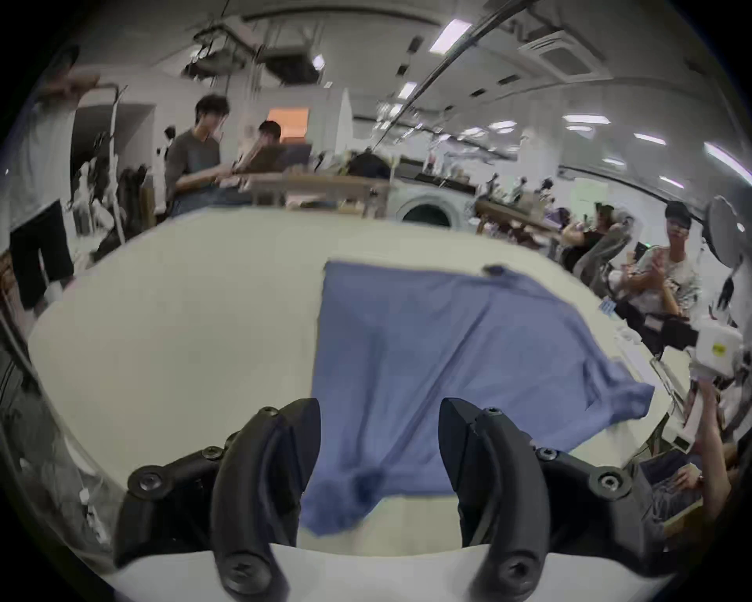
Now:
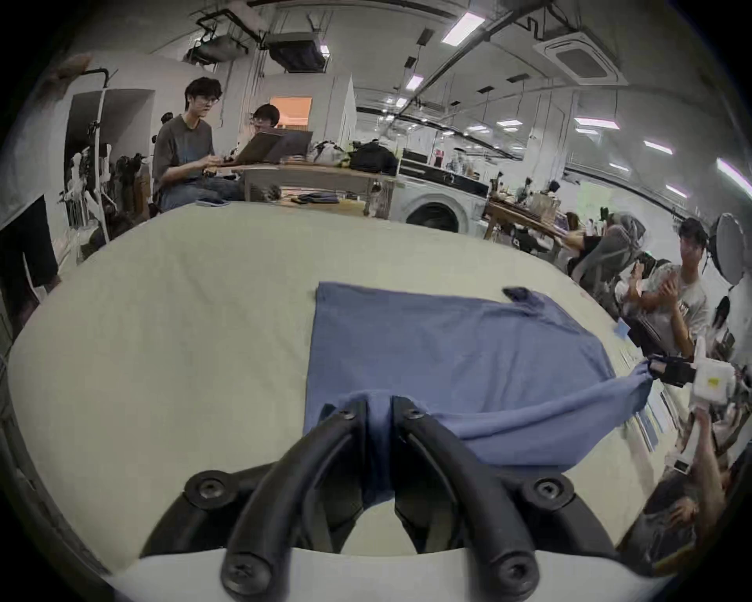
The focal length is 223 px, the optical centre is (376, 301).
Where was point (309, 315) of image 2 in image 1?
[318, 279]
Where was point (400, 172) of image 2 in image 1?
[394, 176]
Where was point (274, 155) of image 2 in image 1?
[278, 164]
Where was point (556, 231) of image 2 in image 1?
[545, 225]
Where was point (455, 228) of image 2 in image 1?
[447, 225]
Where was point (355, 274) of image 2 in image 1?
[353, 255]
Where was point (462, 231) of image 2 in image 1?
[454, 228]
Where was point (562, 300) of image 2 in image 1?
[543, 279]
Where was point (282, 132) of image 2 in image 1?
[284, 145]
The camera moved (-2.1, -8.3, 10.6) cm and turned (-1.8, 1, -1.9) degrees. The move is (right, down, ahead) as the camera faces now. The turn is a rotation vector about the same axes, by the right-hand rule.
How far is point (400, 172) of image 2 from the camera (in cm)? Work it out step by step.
In image 1: (394, 176)
Lens distortion: too large to triangulate
Estimated depth ≈ 108.3 cm
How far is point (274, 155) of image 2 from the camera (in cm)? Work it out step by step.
In image 1: (278, 164)
Lens distortion: too large to triangulate
Estimated depth ≈ 105.4 cm
